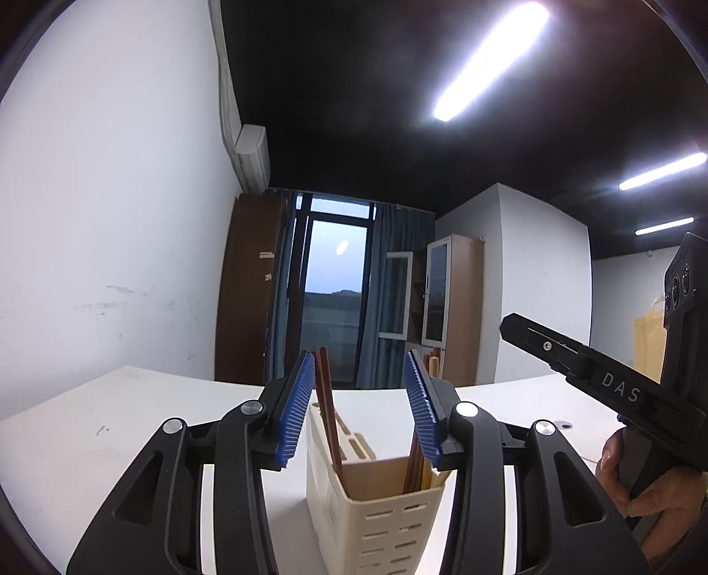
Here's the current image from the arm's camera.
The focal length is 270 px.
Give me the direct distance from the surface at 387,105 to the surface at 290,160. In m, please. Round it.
around 1.33 m
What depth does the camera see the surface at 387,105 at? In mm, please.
around 1792 mm
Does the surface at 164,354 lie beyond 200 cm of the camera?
no
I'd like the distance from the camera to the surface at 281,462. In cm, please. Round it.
around 7 cm
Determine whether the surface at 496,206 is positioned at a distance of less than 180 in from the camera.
yes
